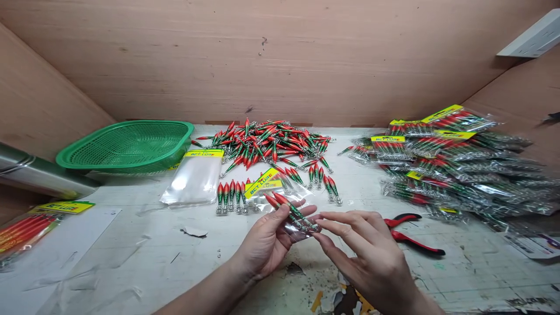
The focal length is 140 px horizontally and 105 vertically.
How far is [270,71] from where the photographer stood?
0.357 meters

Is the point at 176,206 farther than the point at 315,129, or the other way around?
the point at 315,129

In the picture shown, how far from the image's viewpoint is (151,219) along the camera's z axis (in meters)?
0.301

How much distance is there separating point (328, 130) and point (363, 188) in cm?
32.9

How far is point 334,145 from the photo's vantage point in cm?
53.3

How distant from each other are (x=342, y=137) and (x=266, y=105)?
35.2 cm

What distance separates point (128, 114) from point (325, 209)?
0.716 m

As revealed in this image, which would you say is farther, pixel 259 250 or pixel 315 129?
pixel 315 129

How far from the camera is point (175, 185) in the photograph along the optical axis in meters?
0.340

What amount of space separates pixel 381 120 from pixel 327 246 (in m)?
0.591

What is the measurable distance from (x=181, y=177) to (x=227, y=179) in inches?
4.45

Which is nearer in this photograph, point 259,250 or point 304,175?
point 259,250

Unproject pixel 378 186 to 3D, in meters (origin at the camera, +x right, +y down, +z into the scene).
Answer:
(0.289, 0.108, 0.387)

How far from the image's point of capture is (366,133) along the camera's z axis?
576 mm

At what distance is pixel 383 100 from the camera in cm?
44.4

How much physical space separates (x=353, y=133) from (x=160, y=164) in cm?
69.4

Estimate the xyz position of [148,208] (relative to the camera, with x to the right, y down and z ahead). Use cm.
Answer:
(-29.4, 15.4, 31.9)

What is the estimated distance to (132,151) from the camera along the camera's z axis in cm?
46.1

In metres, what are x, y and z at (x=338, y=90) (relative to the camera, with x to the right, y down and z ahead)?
(0.189, -0.272, 0.414)

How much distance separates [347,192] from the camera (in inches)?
14.58

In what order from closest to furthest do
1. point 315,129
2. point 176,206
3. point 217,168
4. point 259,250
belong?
point 259,250 < point 176,206 < point 217,168 < point 315,129

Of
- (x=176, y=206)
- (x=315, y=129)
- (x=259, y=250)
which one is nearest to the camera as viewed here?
(x=259, y=250)

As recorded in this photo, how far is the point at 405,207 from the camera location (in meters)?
0.348
